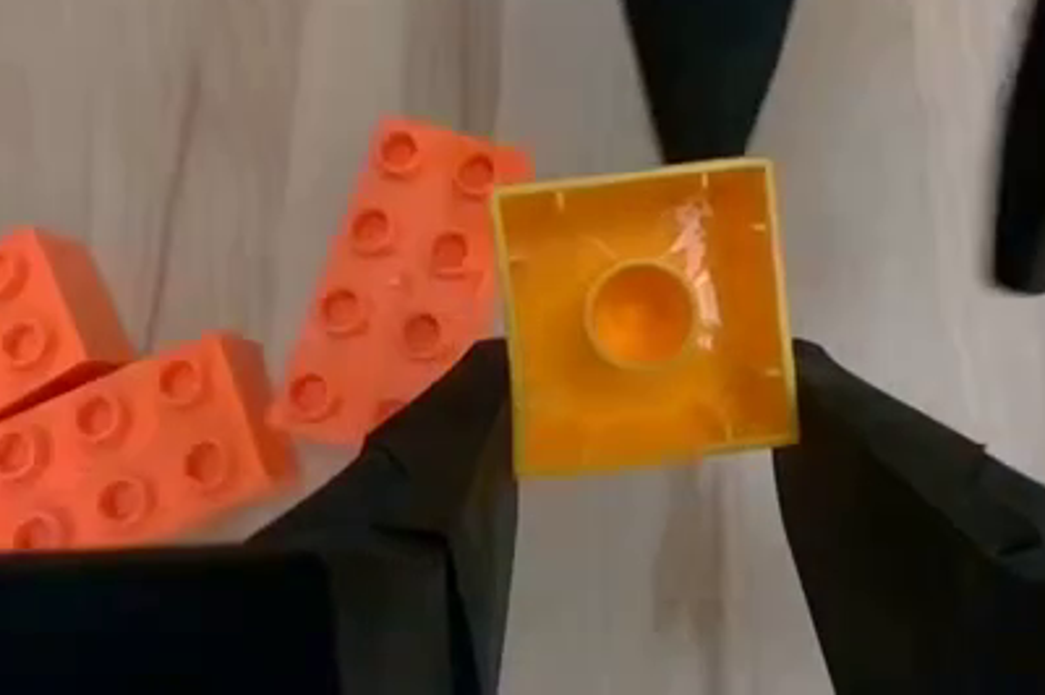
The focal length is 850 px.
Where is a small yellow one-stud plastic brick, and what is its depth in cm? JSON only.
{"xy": [638, 254], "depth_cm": 9.4}
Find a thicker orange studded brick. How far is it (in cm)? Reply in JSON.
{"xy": [134, 458], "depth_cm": 15.3}
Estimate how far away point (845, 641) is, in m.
0.082
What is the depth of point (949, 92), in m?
0.186
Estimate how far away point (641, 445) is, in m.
0.091
